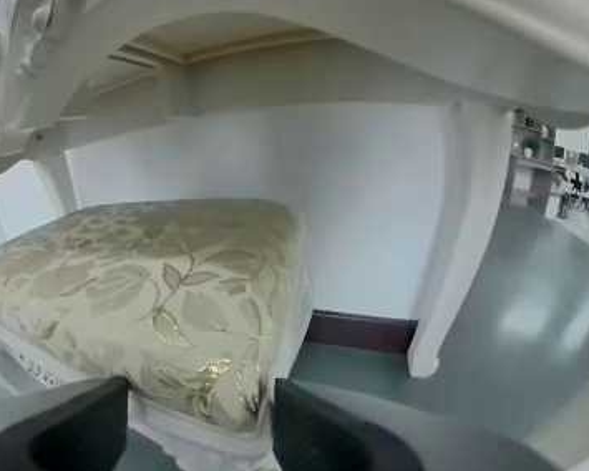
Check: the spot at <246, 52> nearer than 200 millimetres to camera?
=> no
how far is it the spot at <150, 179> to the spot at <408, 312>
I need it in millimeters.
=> Just about 670 millimetres.
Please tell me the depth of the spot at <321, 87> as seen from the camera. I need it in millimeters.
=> Close to 400 millimetres.
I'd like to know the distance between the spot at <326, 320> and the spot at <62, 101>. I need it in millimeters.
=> Around 613 millimetres.
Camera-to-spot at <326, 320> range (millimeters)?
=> The depth is 598 millimetres.
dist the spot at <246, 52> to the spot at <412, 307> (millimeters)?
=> Around 600 millimetres.
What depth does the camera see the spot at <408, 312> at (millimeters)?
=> Estimated at 572 millimetres.
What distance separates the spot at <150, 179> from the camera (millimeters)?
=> About 513 millimetres.
